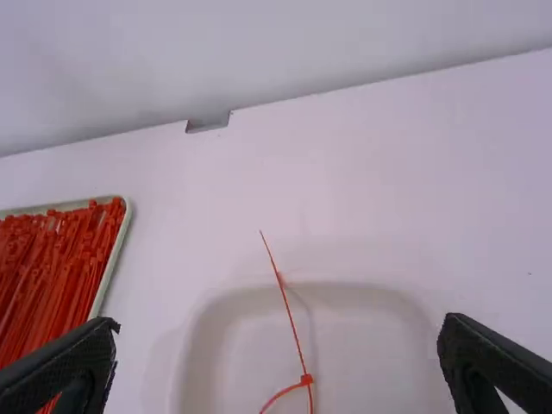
Please report the distance between the lens and point column 228, row 133.
a: 44.6 centimetres
b: 29.2 centimetres
Answer: a
Please report the distance between the lens and point column 192, row 122.
a: 98.9 centimetres
b: 48.8 centimetres
Answer: b
Please report the distance between the lens and point column 234, row 33.
a: 136.1 centimetres
b: 251.6 centimetres
c: 73.6 centimetres
d: 39.8 centimetres
Answer: d
